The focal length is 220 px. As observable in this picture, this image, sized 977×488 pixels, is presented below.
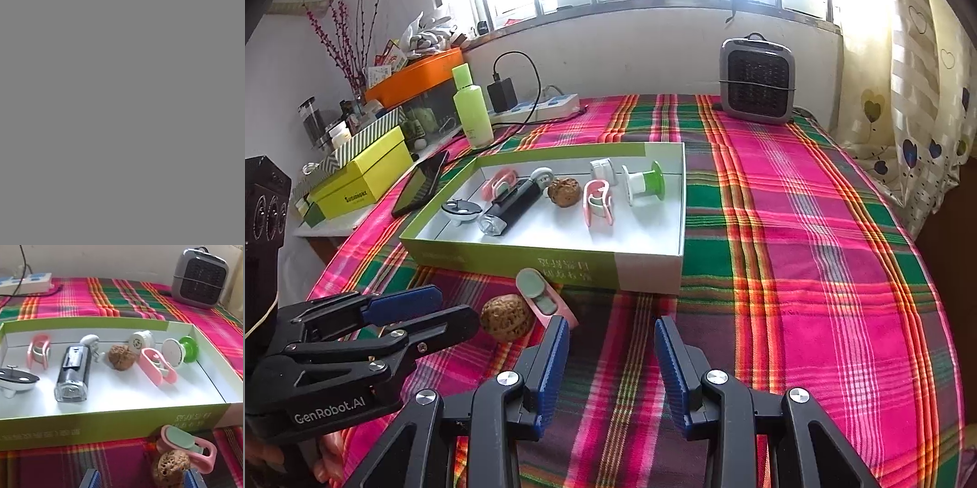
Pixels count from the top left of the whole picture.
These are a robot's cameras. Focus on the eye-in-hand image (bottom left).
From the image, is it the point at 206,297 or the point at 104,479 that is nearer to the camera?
the point at 104,479

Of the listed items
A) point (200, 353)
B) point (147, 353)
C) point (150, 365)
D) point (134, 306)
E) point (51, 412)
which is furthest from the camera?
point (134, 306)

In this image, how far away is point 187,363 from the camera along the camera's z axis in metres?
0.267

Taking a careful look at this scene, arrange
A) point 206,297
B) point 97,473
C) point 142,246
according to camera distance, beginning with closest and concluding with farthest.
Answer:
point 97,473 < point 206,297 < point 142,246

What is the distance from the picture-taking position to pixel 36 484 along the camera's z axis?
126 millimetres

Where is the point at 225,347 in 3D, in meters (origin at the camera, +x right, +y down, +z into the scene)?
(0.172, -0.038, 0.336)

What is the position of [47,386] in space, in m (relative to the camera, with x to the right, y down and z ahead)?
(-0.070, 0.017, 0.200)

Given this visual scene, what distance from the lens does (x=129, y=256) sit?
605mm

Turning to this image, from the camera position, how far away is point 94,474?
0.337ft

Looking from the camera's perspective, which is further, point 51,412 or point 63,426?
point 51,412

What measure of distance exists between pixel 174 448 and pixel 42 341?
0.577 ft

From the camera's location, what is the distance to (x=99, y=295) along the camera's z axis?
17.14 inches

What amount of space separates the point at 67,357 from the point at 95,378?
3.5cm

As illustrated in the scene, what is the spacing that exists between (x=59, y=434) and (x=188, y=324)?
0.221 meters

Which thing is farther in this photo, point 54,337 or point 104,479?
point 54,337

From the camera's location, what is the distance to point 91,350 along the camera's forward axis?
236mm

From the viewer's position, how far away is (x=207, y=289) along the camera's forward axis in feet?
1.475

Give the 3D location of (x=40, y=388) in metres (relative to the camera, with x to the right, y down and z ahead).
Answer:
(-0.077, 0.018, 0.197)

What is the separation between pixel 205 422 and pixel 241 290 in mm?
699

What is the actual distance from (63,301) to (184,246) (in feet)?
1.522

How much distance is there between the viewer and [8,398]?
181mm

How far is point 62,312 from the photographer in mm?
337

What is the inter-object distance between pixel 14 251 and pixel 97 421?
0.597 m
